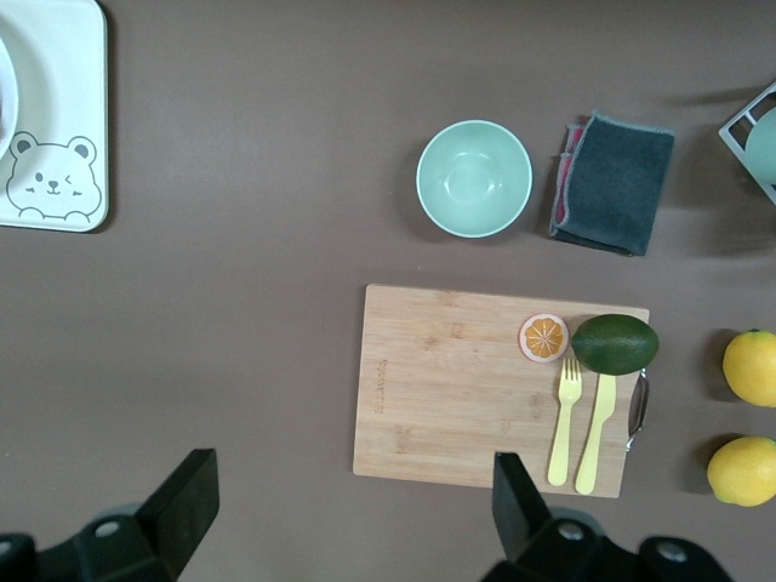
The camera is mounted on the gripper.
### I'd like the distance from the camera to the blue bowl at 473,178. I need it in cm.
Looks like 52.8 cm.

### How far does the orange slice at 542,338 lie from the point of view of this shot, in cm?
Its depth is about 54.6 cm.

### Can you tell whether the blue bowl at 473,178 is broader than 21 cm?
no

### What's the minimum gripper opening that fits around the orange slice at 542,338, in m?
About 0.057 m.

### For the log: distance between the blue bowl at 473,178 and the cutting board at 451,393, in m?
Approximately 0.253 m.

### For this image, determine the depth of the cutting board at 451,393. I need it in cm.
That's 56.4 cm.

